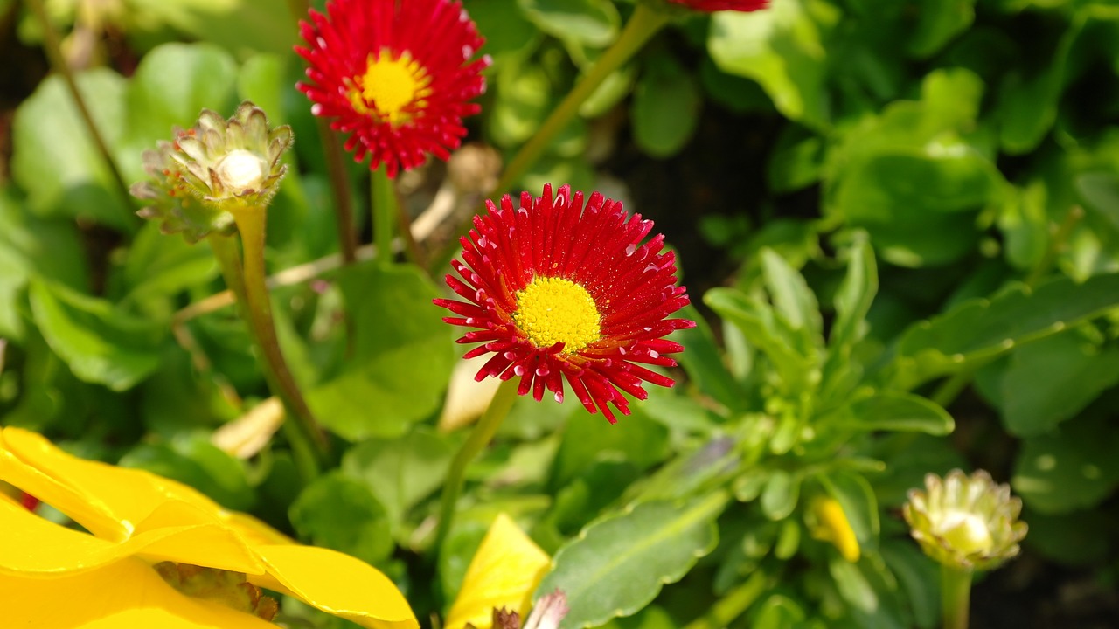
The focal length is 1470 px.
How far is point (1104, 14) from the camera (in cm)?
27.2
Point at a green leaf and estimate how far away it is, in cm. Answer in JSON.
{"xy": [631, 557], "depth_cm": 22.6}
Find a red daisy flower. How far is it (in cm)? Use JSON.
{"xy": [567, 297], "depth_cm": 18.4}
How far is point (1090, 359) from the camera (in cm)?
26.5
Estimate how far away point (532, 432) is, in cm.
26.9
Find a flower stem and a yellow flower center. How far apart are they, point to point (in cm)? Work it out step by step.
Flower stem: at (267, 335), depth ≈ 21.0 cm
Yellow flower center: at (558, 314), depth ≈ 18.2 cm
Difference across the image ≈ 4.2 cm
Depth difference = 21.0 − 18.2 = 2.8 cm
Total distance = √(difference across the image² + depth difference²) = √(4.2² + 2.8²) = 5.0 cm
